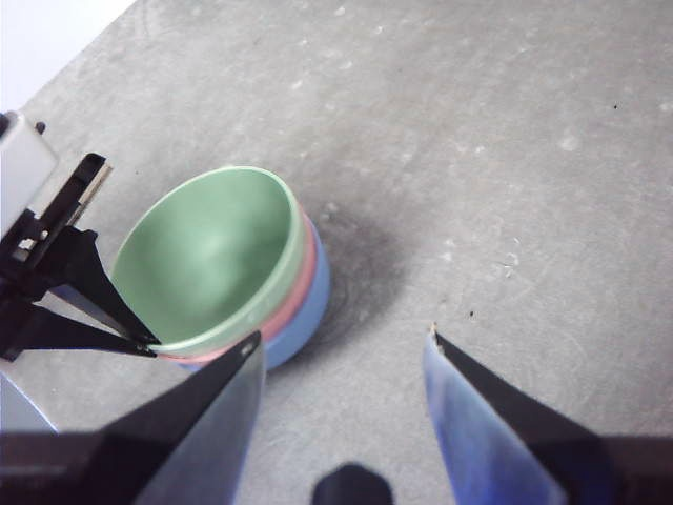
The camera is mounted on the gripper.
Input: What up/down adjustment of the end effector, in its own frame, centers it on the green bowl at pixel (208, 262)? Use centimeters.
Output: Go 8.0 cm down.
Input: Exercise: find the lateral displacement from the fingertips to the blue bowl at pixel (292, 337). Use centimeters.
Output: Looks like 3.5 cm to the left.
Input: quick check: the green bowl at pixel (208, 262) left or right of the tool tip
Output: That's left.
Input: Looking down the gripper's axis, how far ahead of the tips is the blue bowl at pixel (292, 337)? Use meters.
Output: About 0.163 m along the axis.
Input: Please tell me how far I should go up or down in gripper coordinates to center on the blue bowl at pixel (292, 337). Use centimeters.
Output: It's 9.8 cm down.
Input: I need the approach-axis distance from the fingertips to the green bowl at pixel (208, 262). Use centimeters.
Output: 25.1 cm ahead.
